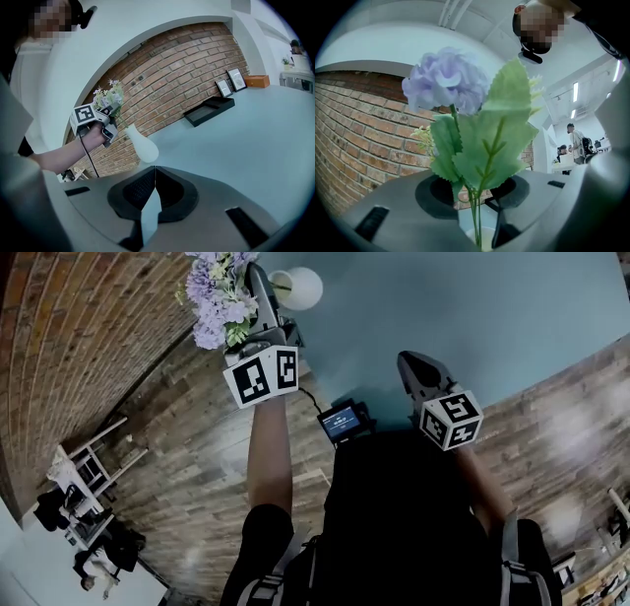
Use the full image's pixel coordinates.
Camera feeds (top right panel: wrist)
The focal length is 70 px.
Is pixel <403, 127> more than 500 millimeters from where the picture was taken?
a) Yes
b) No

b

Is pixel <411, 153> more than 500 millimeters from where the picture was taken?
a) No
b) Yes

a

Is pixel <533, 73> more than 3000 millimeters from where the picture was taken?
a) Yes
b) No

b

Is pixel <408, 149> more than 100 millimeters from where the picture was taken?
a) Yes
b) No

a

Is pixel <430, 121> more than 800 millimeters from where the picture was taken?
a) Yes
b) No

b

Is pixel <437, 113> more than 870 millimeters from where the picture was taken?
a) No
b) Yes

a

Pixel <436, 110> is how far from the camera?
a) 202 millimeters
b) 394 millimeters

b

